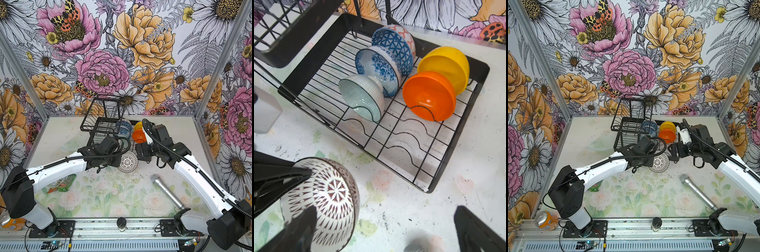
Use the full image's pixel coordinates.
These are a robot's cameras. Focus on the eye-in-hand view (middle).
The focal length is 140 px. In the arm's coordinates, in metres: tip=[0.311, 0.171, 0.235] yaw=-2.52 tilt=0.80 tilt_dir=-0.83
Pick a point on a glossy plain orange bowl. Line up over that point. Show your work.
Glossy plain orange bowl: pixel (428, 93)
Spot straight below the gripper: (397, 193)
Offset right in the picture: about 0.077 m
Offset up in the picture: about 0.195 m
Picture right, in the arm's axes = (cos(yaw), sin(yaw)) = (cos(-2.52), sin(-2.52)) = (-0.813, -0.582)
Picture up, in the arm's axes = (-sin(yaw), cos(yaw)) = (0.582, -0.813)
Move = offset right * picture right + offset up * picture up = 0.077 * (-0.813, -0.582) + 0.195 * (0.582, -0.813) = (0.051, -0.203) m
Target = tip + move = (0.311, 0.171) + (0.051, -0.203) = (0.362, -0.032) m
Length of the move = sqrt(0.051^2 + (-0.203)^2) = 0.209 m
Lined up to begin with (within 0.02 m)? 0.209 >= 0.02, so no
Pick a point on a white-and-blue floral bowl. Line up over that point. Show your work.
White-and-blue floral bowl: pixel (377, 65)
Spot straight below the gripper: (397, 193)
Offset right in the picture: about -0.038 m
Offset up in the picture: about 0.285 m
Picture right, in the arm's axes = (cos(yaw), sin(yaw)) = (cos(-2.52), sin(-2.52)) = (-0.813, -0.582)
Picture up, in the arm's axes = (-sin(yaw), cos(yaw)) = (0.582, -0.813)
Move = offset right * picture right + offset up * picture up = -0.038 * (-0.813, -0.582) + 0.285 * (0.582, -0.813) = (0.197, -0.210) m
Target = tip + move = (0.311, 0.171) + (0.197, -0.210) = (0.508, -0.039) m
Length of the move = sqrt(0.197^2 + (-0.210)^2) = 0.288 m
Lined up to begin with (within 0.02 m)? 0.288 >= 0.02, so no
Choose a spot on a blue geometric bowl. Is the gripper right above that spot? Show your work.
Blue geometric bowl: pixel (395, 45)
Spot straight below the gripper: (397, 193)
Offset right in the picture: about 0.009 m
Offset up in the picture: about 0.270 m
Picture right, in the arm's axes = (cos(yaw), sin(yaw)) = (cos(-2.52), sin(-2.52)) = (-0.813, -0.582)
Picture up, in the arm's axes = (-sin(yaw), cos(yaw)) = (0.582, -0.813)
Move = offset right * picture right + offset up * picture up = 0.009 * (-0.813, -0.582) + 0.270 * (0.582, -0.813) = (0.150, -0.225) m
Target = tip + move = (0.311, 0.171) + (0.150, -0.225) = (0.461, -0.054) m
Length of the move = sqrt(0.150^2 + (-0.225)^2) = 0.270 m
Lined up (within 0.02 m)? 0.270 >= 0.02, so no
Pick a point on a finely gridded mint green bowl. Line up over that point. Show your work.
Finely gridded mint green bowl: pixel (360, 98)
Spot straight below the gripper: (397, 193)
Offset right in the picture: about -0.082 m
Offset up in the picture: about 0.206 m
Picture right, in the arm's axes = (cos(yaw), sin(yaw)) = (cos(-2.52), sin(-2.52)) = (-0.813, -0.582)
Picture up, in the arm's axes = (-sin(yaw), cos(yaw)) = (0.582, -0.813)
Move = offset right * picture right + offset up * picture up = -0.082 * (-0.813, -0.582) + 0.206 * (0.582, -0.813) = (0.187, -0.120) m
Target = tip + move = (0.311, 0.171) + (0.187, -0.120) = (0.498, 0.051) m
Length of the move = sqrt(0.187^2 + (-0.120)^2) = 0.222 m
Lined up to begin with (within 0.02 m)? 0.222 >= 0.02, so no
